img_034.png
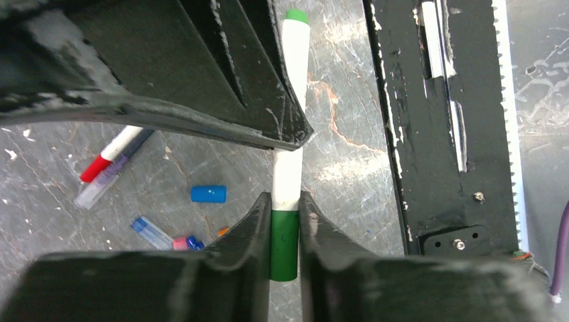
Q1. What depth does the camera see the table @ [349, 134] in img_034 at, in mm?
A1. ~283 mm

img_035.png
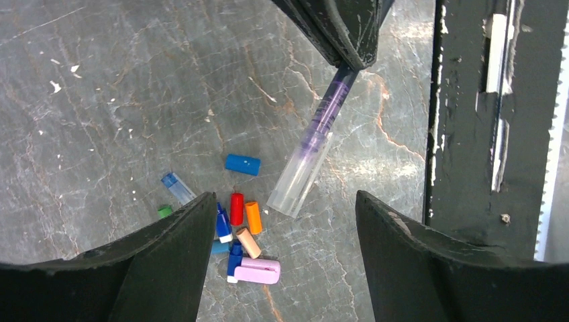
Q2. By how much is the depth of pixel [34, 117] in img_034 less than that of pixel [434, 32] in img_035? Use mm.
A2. 213 mm

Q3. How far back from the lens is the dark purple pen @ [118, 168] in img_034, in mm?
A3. ~269 mm

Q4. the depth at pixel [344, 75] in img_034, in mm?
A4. ~274 mm

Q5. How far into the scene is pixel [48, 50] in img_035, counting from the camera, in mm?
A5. ~258 mm

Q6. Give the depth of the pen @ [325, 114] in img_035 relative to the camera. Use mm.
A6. ~131 mm

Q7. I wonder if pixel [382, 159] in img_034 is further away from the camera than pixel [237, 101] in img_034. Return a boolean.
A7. true

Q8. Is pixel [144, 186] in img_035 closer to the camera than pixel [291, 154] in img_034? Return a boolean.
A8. false

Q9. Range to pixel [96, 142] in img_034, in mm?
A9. ~270 mm

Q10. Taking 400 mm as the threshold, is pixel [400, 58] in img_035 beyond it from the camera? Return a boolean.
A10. false

